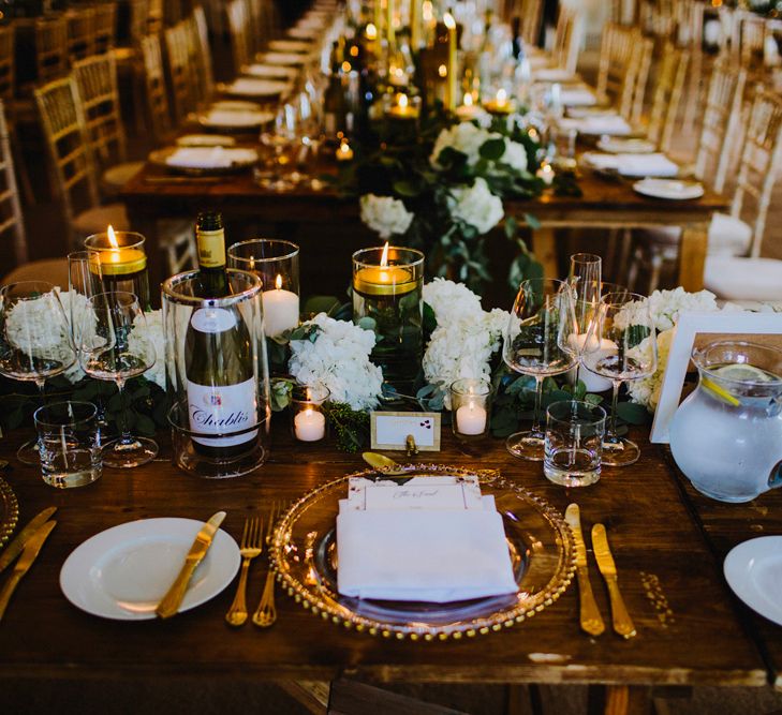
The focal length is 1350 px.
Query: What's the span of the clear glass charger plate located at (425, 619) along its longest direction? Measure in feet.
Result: 1.0 ft
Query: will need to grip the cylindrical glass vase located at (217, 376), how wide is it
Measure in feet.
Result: 0.4 ft
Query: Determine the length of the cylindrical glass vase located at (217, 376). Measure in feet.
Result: 0.8 ft
